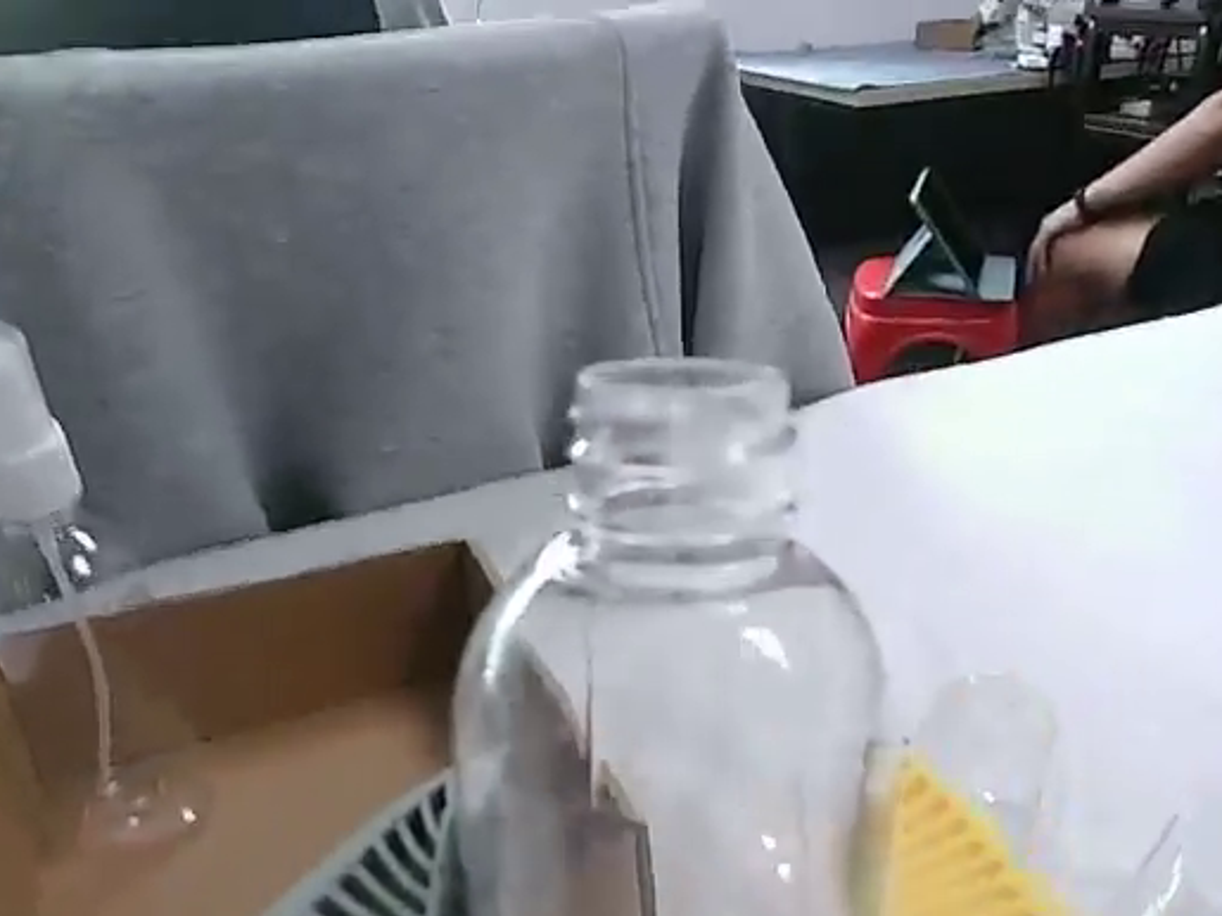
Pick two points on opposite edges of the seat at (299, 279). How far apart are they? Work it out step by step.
Real span ≈ 19.2 cm
Edges: (239, 48), (361, 512)
Span in the image = sqrt((361 - 239)^2 + (512 - 48)^2) = 480 px
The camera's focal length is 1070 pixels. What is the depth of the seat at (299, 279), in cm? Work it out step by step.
Distance from the camera = focal length * real span / span in the image = 1070 * 19.2 / 480 = 42.8 cm
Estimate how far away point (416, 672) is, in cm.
37.6
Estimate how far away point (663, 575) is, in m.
0.088
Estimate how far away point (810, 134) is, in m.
1.923
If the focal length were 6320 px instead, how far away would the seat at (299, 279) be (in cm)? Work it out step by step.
Distance from the camera = focal length * real span / span in the image = 6320 * 19.2 / 480 = 252.8 cm
